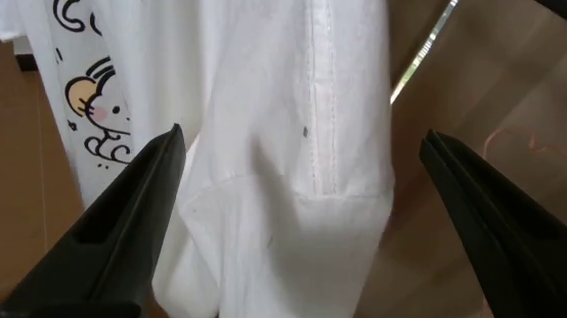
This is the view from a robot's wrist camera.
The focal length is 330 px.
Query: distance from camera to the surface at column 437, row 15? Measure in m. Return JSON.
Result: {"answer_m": 0.58}
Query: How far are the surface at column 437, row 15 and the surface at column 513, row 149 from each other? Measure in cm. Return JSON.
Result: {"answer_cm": 27}
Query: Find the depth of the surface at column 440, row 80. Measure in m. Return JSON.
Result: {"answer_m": 0.61}
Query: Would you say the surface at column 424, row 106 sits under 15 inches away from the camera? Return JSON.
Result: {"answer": false}
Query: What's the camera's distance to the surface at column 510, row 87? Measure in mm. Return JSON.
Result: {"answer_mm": 498}
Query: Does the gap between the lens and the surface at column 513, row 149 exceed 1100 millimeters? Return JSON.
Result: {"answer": false}
